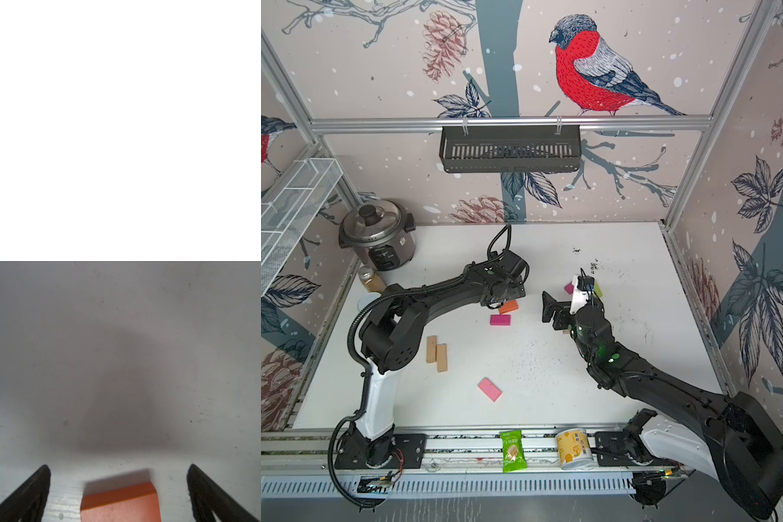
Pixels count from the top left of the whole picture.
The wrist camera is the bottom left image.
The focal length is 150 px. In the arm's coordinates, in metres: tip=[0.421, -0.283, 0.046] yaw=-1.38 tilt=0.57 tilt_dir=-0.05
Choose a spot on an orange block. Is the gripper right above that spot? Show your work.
Orange block: at (120, 505)
Spot straight below the gripper: (111, 454)
Error right in the picture ≈ 0.005 m
Error up in the picture ≈ -0.031 m
Picture right, in the arm's axes = (cos(yaw), sin(yaw)) = (cos(-1.38), sin(-1.38)) = (0.190, -0.982)
Picture up, in the arm's axes = (-sin(yaw), cos(yaw)) = (0.982, 0.190)
Move = error right × picture right + error up × picture up = 0.005 × (0.190, -0.982) + (-0.031) × (0.982, 0.190) = (-0.029, -0.011) m
New position = tip + move = (0.421, -0.283) + (-0.029, -0.011) = (0.392, -0.294) m
Length of the move = √((-0.029)² + (-0.011)²) = 0.031 m
Lined up (within 0.02 m)? 0.031 ≥ 0.02, so no
